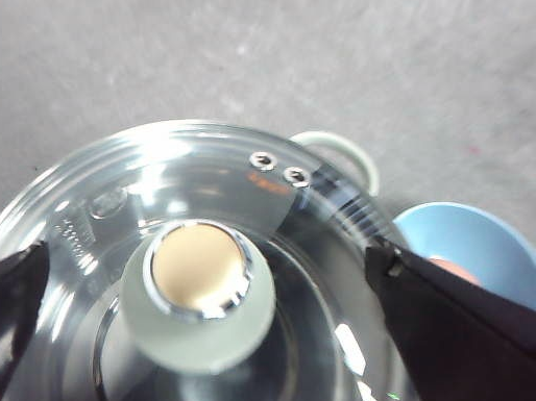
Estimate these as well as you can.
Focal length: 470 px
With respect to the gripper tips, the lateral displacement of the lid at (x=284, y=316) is 5.2 cm to the right.
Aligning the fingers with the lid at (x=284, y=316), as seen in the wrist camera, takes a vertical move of 15.0 cm down.
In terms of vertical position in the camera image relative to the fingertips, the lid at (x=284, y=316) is further down.
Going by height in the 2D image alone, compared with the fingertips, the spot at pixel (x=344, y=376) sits lower.
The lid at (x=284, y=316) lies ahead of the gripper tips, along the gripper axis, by 15.9 cm.
